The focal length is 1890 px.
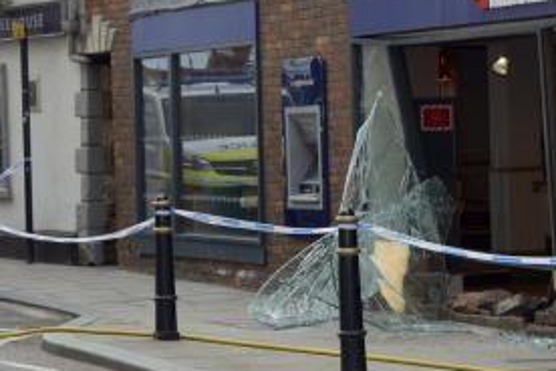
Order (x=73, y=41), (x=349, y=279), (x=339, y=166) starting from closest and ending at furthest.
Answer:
(x=349, y=279) → (x=339, y=166) → (x=73, y=41)

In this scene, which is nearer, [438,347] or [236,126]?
[438,347]

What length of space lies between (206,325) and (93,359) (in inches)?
90.6

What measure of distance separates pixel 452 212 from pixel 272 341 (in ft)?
8.89

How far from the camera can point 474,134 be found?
1710cm

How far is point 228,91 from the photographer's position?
19.2m

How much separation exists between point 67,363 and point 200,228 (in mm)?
6815

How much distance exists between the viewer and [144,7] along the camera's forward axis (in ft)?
67.2

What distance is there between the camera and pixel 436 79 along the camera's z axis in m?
16.8

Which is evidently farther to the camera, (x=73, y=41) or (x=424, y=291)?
(x=73, y=41)

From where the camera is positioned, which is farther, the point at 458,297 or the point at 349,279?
the point at 458,297

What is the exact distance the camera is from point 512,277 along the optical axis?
670 inches

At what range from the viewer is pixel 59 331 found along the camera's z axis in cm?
1457

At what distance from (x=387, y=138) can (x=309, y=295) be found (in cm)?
191

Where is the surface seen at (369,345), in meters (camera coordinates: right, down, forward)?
(0.68, 1.19, 14.07)

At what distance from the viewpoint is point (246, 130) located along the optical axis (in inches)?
745

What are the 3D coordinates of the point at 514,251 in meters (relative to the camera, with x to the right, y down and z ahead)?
(2.15, 0.59, 17.16)

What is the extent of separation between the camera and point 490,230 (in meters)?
17.2

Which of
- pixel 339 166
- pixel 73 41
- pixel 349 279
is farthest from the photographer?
pixel 73 41

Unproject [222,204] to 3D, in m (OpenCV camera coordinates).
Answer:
(-0.57, 0.20, 19.48)

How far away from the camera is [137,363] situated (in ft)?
40.8

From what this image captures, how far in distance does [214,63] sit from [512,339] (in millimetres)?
6060

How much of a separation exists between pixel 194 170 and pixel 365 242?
466cm
